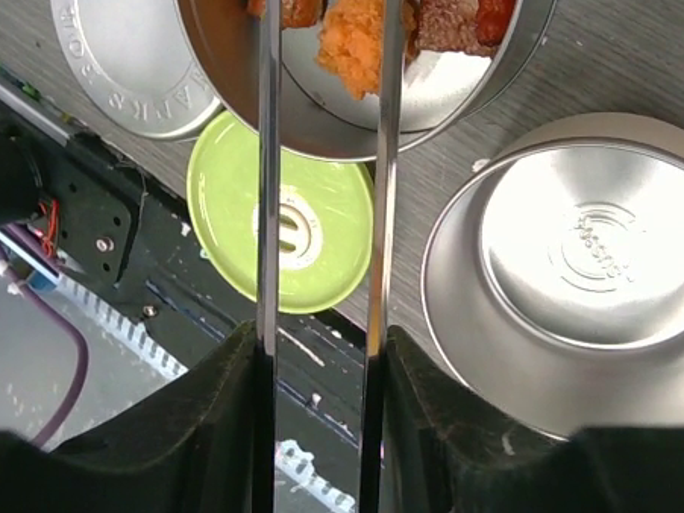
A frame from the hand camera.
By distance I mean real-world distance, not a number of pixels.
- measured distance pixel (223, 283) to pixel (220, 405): 28.0 centimeters.
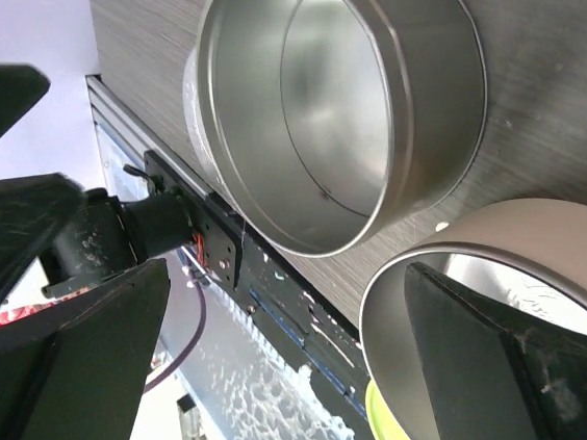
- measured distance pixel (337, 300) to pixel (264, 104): 14.8 centimeters.
